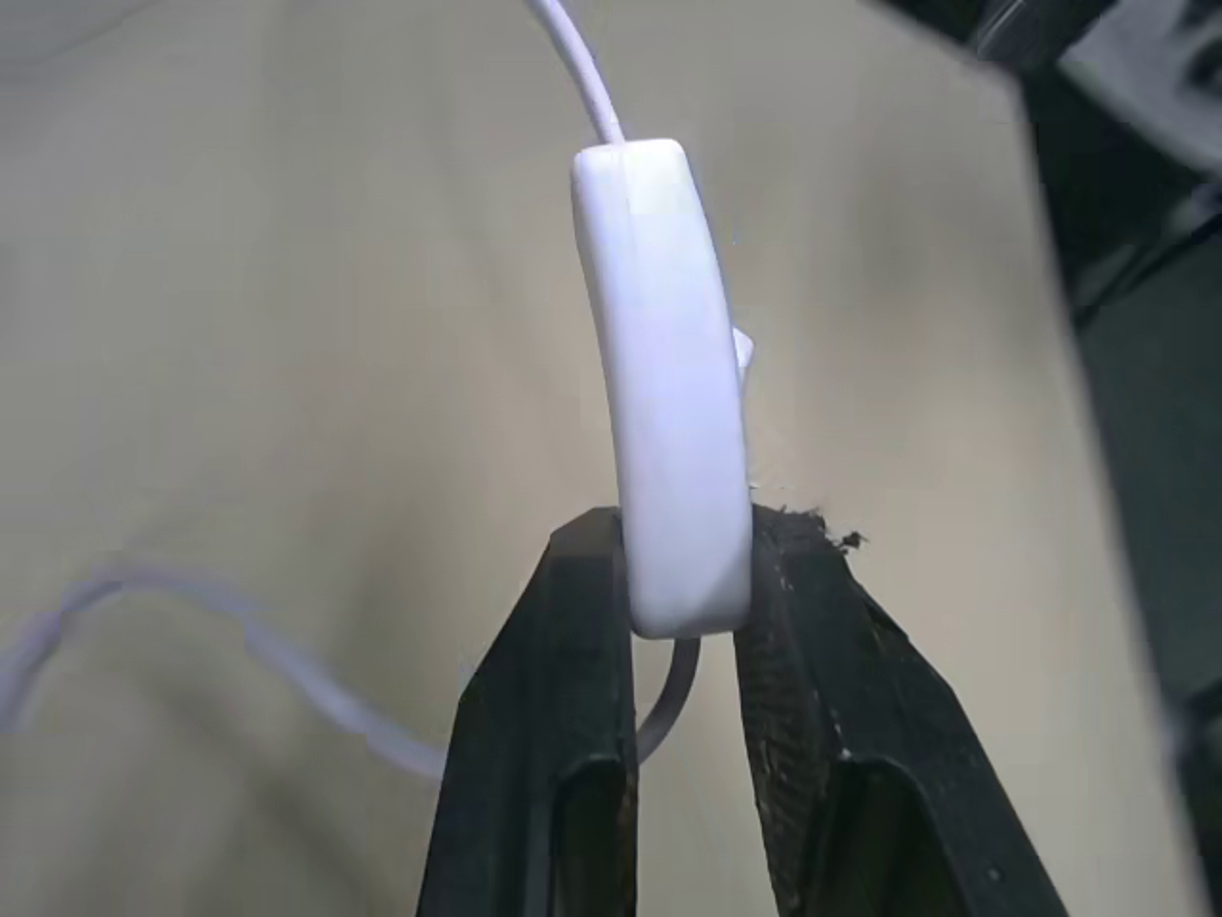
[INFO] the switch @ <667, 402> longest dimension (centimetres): 6
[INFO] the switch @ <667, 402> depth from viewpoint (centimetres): 8
